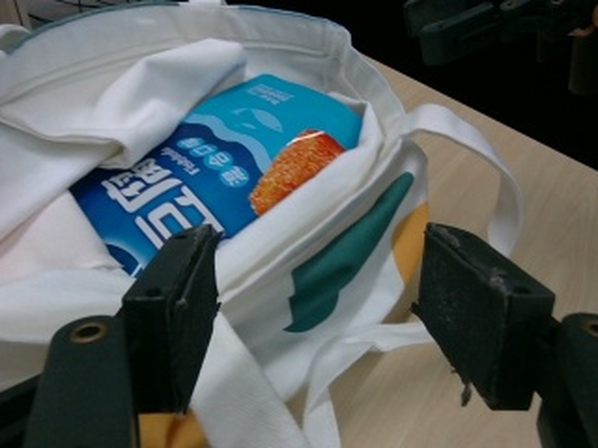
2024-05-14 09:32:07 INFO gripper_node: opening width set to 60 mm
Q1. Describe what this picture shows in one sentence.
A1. Black gripper jaws are held over an open white cloth bag with green and yellow shapes on it, which lies on a light wood surface and has a blue food packet inside.

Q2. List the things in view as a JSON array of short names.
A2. ["white cloth bag", "blue food packet", "black gripper jaws", "light wooden surface"]

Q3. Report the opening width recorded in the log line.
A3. The logged opening width is 60 mm.

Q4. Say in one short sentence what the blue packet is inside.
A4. The blue packet is in the white cloth bag.

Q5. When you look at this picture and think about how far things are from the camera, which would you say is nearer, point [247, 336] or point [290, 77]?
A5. point [247, 336]

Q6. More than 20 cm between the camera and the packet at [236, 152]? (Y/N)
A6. Y

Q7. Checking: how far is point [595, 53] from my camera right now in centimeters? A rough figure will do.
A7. 26

